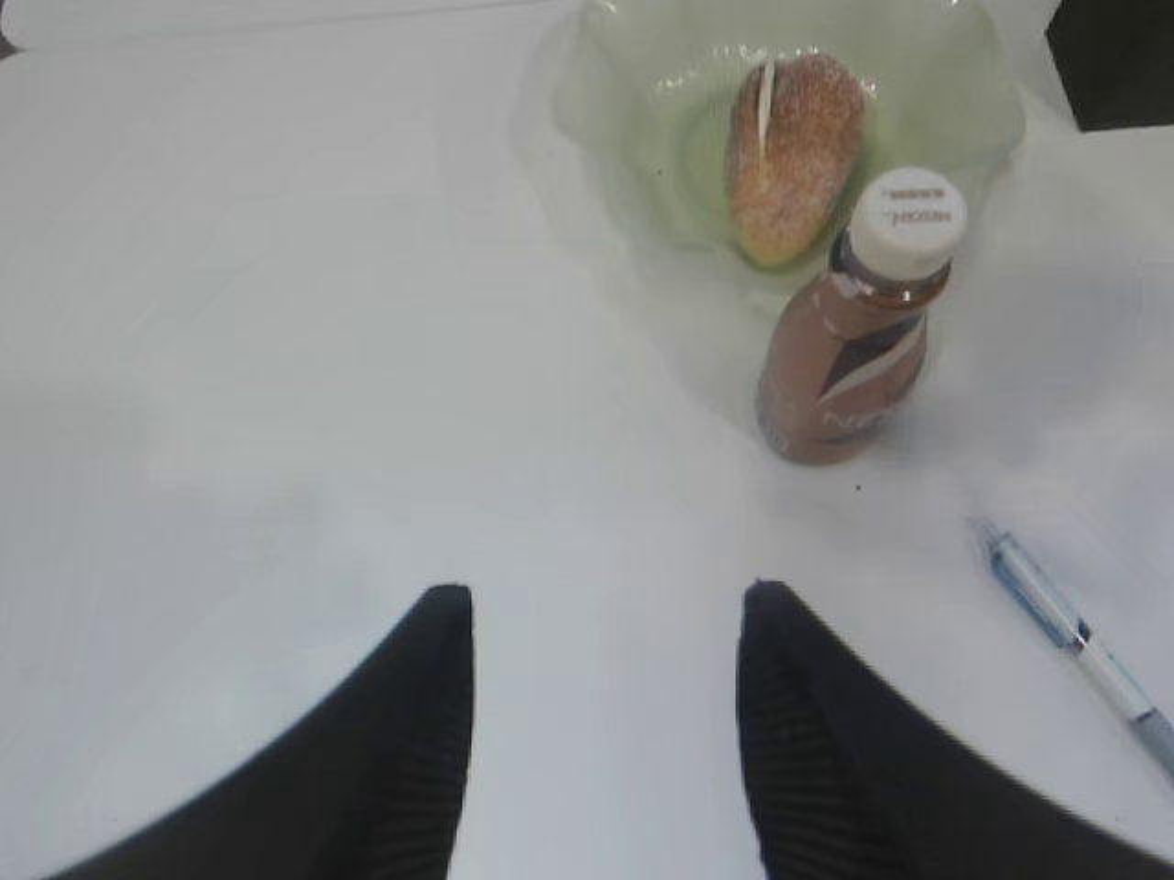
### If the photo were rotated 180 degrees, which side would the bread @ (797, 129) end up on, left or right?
Left

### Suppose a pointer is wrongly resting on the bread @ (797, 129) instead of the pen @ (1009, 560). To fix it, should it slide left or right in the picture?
Right

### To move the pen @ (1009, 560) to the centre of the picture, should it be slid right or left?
Left

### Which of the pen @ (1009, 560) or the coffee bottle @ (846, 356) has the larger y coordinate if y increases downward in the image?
The pen

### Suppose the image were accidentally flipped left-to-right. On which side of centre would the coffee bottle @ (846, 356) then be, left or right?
Left

